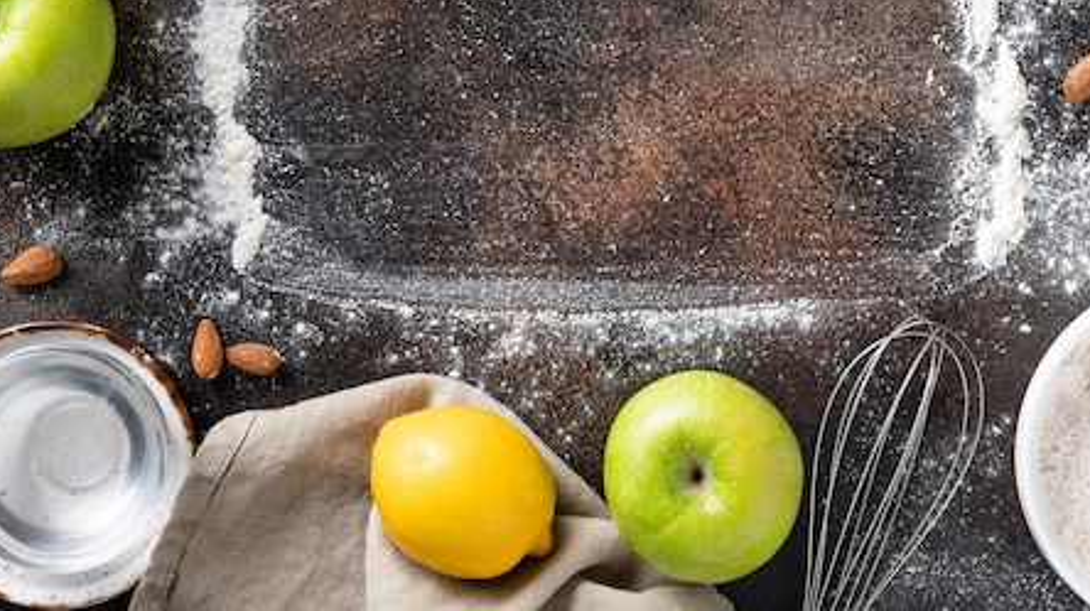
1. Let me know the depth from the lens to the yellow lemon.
The camera is separated from the yellow lemon by 0.770 m.
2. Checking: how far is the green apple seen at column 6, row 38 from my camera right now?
In camera coordinates, the green apple seen at column 6, row 38 has a depth of 0.786 m.
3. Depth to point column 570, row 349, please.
Looking through the camera, point column 570, row 349 is about 0.842 m away.
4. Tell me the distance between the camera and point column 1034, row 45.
Judging by eye, point column 1034, row 45 is 0.846 m from the camera.
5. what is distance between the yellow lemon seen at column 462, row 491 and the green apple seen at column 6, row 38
Measured point to point, the yellow lemon seen at column 462, row 491 and the green apple seen at column 6, row 38 are 0.221 m apart.
